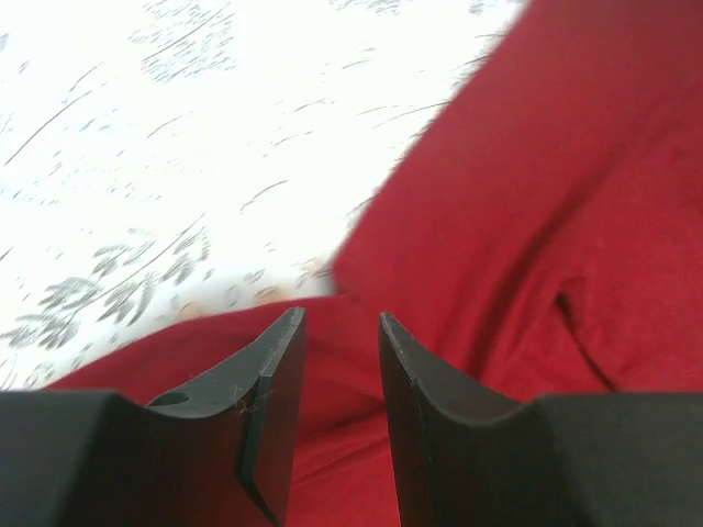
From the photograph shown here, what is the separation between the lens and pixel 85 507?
0.030 m

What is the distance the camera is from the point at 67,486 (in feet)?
0.096

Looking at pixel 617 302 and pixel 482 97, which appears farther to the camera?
pixel 617 302

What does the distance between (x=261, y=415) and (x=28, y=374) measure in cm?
18.5

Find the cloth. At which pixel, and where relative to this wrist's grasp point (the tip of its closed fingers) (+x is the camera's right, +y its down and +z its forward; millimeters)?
(494, 220), offset (82, -43, 77)

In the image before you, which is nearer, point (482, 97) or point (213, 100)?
point (213, 100)

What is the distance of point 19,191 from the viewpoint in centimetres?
19.1

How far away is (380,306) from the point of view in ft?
0.707

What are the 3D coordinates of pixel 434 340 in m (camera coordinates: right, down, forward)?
(0.048, 0.038, 0.224)

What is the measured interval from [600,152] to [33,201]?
11.29 inches

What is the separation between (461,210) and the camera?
22.3cm

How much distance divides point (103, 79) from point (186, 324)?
0.387 feet

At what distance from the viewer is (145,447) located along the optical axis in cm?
3.7

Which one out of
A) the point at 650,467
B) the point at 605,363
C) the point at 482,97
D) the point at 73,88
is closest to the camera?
the point at 650,467

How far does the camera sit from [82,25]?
192 mm

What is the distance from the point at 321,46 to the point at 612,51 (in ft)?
0.517

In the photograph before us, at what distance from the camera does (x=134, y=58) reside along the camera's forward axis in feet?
0.644

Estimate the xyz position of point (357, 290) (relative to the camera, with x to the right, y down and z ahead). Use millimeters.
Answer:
(7, 11, 214)
